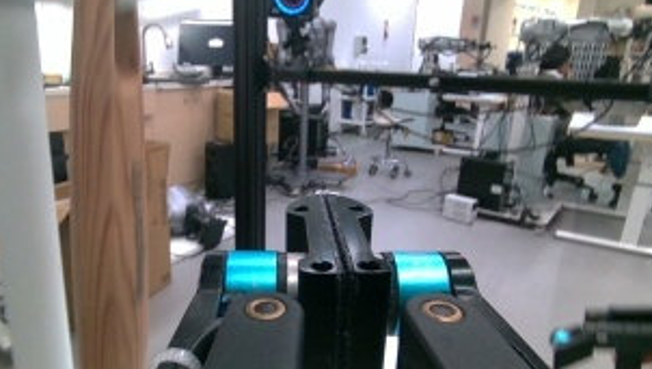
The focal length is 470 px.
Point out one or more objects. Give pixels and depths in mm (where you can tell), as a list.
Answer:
- white pole [24, 171]: 134 mm
- wooden handle [109, 171]

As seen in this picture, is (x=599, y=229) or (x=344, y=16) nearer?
(x=599, y=229)

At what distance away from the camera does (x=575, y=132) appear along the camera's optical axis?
8.987ft

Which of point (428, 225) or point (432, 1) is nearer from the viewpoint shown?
point (428, 225)

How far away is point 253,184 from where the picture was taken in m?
1.486

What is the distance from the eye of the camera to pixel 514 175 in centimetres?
317.6

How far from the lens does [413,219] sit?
3.115 meters

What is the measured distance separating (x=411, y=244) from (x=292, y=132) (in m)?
1.592

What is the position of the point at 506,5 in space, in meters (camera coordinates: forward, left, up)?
(5.333, -1.910, 1.912)

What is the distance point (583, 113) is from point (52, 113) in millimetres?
3167

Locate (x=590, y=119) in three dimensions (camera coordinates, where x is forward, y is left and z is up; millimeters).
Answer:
(2898, -1522, 370)

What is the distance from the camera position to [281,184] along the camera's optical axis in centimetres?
358.2

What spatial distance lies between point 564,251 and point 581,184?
128.9 cm

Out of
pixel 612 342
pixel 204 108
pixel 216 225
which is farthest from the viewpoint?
pixel 204 108

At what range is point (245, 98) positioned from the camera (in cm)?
141.8

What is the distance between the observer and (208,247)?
2461mm

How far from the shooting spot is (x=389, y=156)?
4.743 meters

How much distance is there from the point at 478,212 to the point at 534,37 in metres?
1.083
